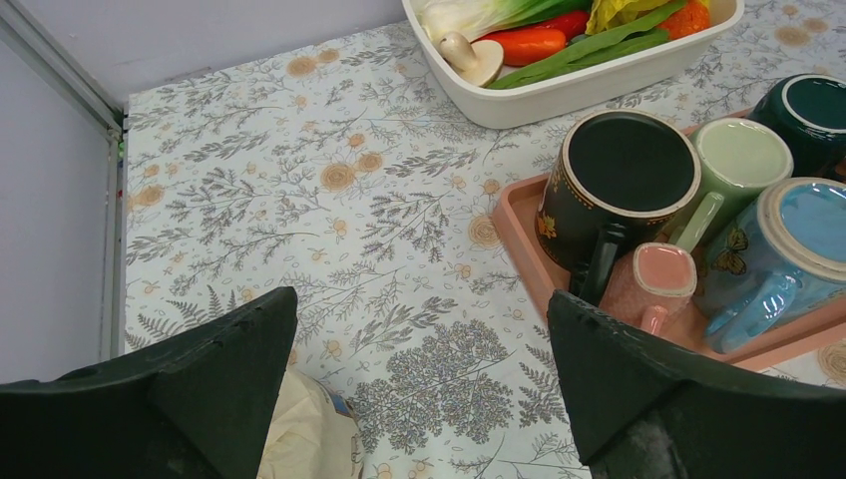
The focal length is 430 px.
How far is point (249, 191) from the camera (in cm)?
49.1
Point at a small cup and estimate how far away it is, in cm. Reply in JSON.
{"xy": [744, 154], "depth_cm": 34.7}
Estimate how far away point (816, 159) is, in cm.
36.9
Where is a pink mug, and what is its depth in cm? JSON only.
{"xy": [650, 289], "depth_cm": 29.7}
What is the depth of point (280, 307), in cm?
13.3
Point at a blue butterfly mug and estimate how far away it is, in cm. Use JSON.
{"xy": [773, 268], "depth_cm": 28.8}
